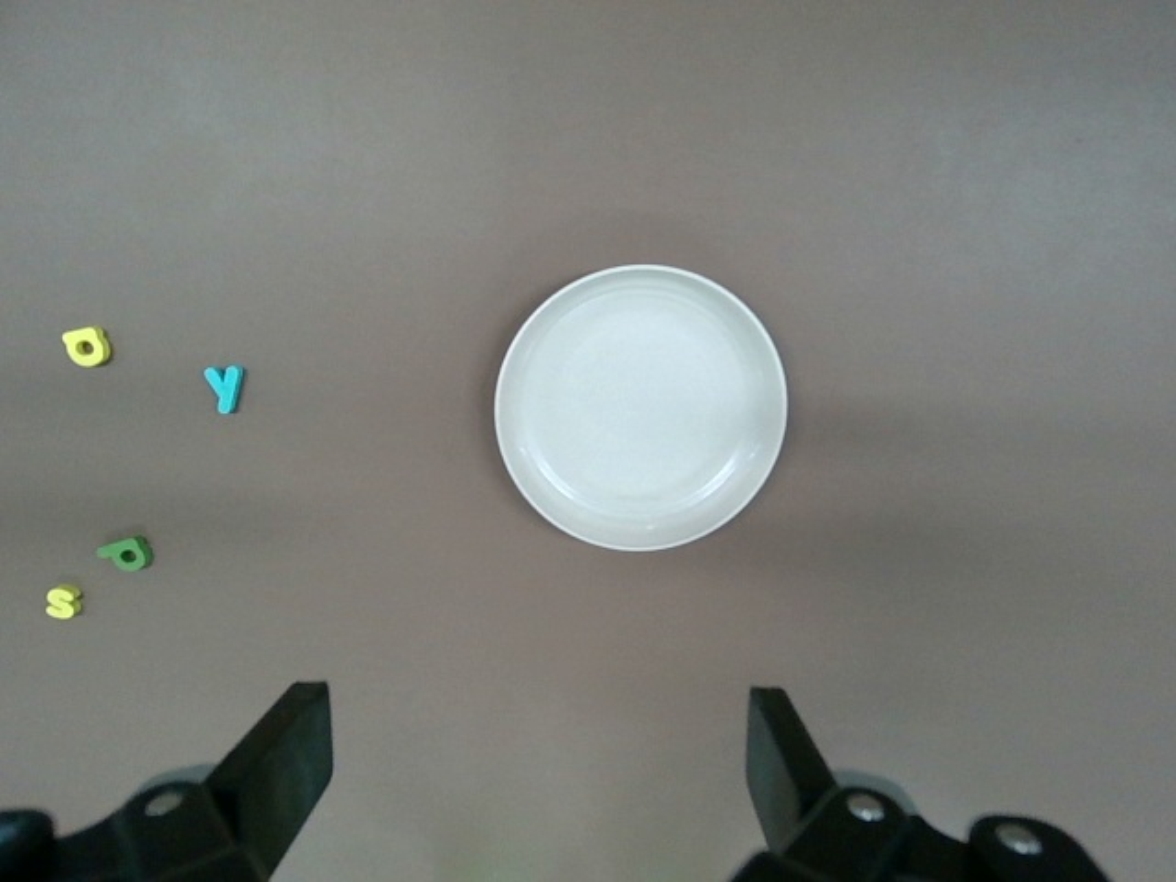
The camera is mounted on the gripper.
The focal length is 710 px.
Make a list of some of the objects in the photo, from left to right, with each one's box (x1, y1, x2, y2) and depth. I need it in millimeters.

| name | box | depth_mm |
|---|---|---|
| yellow plastic letter | [46, 584, 83, 621] | 526 |
| yellow plastic letter | [62, 325, 112, 368] | 487 |
| white plate | [496, 265, 786, 551] | 500 |

